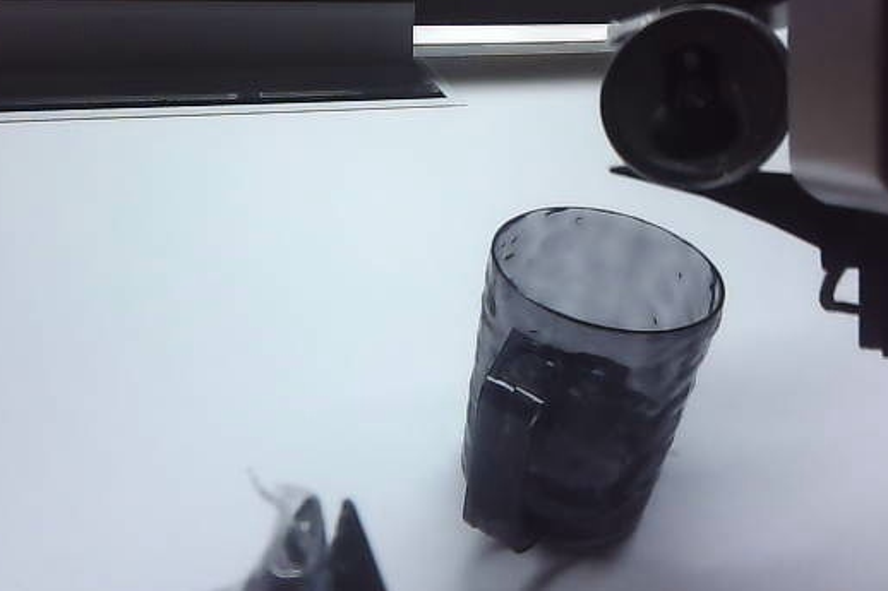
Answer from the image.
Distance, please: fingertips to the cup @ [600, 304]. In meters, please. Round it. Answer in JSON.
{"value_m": 0.23}
